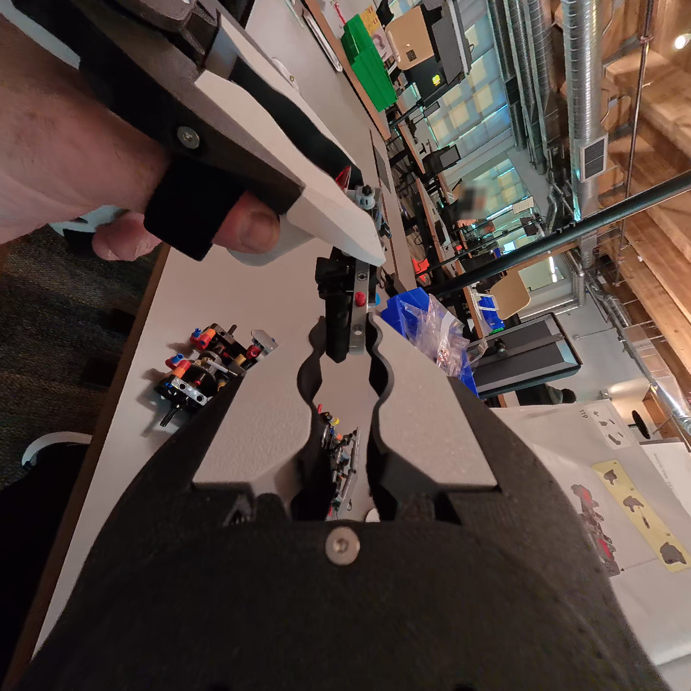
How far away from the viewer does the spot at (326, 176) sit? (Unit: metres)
0.121
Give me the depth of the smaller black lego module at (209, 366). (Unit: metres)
0.252
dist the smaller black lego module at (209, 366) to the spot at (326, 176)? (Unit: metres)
0.193
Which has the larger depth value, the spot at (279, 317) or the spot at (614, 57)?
spot at (614, 57)
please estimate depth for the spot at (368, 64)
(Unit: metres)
1.240
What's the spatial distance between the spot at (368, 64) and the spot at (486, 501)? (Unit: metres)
1.708
